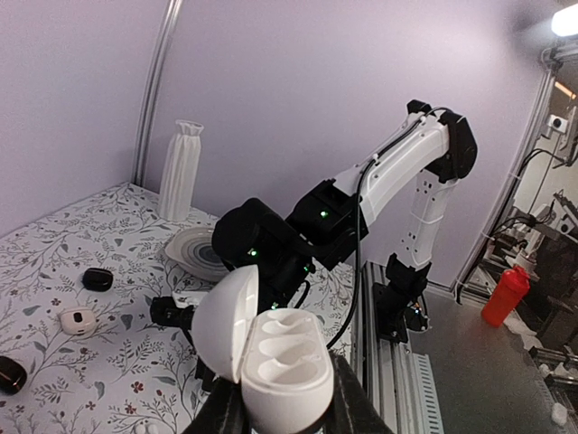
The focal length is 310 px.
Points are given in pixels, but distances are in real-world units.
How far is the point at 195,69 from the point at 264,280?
675 mm

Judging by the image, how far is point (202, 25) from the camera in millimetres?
713

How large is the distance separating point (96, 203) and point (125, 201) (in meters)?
0.082

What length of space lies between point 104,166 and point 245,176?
392 millimetres

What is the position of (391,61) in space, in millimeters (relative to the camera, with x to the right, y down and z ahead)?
(256, -365, 659)

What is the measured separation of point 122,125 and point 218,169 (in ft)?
0.986

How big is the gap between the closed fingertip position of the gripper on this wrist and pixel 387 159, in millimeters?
323

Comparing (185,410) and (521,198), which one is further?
(521,198)

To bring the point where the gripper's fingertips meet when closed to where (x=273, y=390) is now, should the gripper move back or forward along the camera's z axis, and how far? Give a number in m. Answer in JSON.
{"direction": "back", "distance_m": 0.031}

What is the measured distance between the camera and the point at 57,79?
46.3 centimetres

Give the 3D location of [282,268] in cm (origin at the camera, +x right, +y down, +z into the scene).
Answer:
(-0.4, 5.9, 32.1)

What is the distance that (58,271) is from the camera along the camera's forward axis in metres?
0.434

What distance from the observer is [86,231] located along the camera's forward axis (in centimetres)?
56.9

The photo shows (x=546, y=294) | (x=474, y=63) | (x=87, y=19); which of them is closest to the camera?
(x=87, y=19)

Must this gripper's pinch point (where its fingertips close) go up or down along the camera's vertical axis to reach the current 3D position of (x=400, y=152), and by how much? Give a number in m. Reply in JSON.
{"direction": "up", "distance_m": 0.128}

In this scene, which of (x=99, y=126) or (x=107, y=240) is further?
(x=99, y=126)

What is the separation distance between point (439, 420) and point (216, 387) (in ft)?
1.624

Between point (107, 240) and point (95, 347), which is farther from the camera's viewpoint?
point (107, 240)

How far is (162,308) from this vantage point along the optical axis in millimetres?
284

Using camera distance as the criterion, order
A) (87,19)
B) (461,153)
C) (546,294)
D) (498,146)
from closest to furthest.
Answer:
1. (461,153)
2. (87,19)
3. (498,146)
4. (546,294)

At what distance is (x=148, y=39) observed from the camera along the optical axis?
68.6 centimetres

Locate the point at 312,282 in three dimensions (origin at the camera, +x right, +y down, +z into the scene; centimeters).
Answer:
(5.7, 15.5, 66.8)

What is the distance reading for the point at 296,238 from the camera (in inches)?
12.43

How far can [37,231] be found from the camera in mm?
500

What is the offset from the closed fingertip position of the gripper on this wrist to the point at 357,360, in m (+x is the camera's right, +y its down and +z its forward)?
(0.122, 0.203, 0.387)

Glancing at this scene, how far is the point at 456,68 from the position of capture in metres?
0.627

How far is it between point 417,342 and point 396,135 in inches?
16.69
